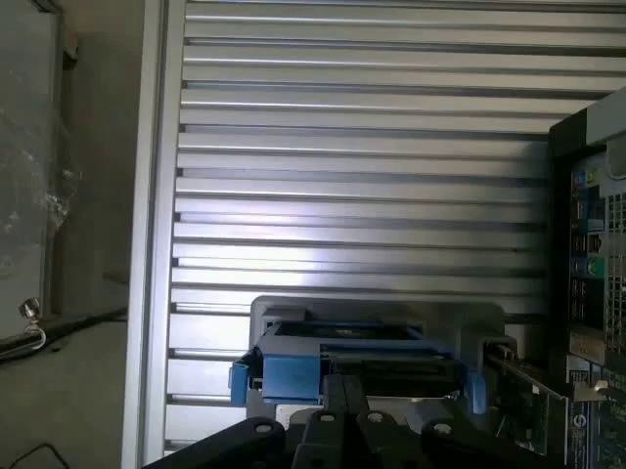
> Is pixel <368, 308> more distant from the camera than 6.4 inches? Answer yes or no.
yes
> How far does pixel <616, 350> sit from pixel <169, 239>?
14.0 inches
> Need depth of pixel <281, 356> from the camera.
7.0 inches
> Which sits closer to the camera, pixel <443, 266> or pixel <125, 243>, in this frame?
pixel <443, 266>
